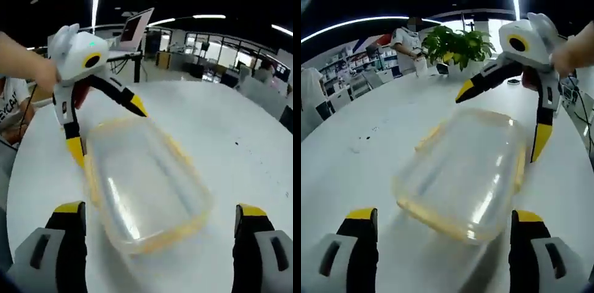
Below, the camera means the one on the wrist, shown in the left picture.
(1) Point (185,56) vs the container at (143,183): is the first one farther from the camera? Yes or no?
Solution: Yes
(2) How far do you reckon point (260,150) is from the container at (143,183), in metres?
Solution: Taking depth into account, point (260,150) and the container at (143,183) are 0.347 m apart.
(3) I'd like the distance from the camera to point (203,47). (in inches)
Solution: The depth of point (203,47) is 117.9 in.
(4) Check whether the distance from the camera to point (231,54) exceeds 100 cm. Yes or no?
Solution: Yes
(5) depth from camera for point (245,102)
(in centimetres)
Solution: Point (245,102) appears at a camera distance of 57.8 cm.
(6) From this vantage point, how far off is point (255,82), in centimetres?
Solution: From the viewpoint of this photo, point (255,82) is 76.4 cm away.
